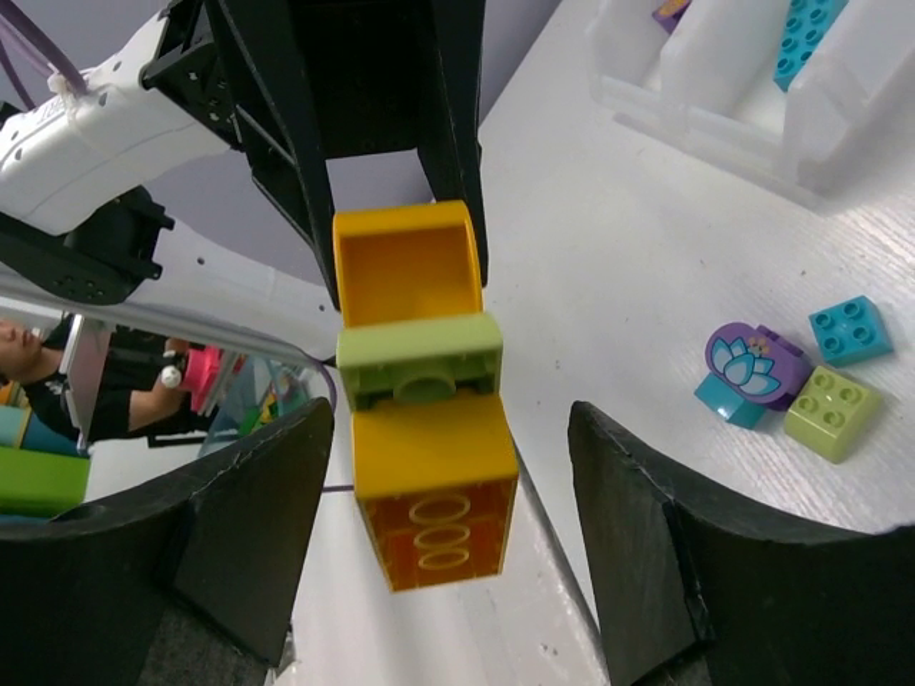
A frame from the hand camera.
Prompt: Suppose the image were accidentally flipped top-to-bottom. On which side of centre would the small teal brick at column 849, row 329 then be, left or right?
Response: right

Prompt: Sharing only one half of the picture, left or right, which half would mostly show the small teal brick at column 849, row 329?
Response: right

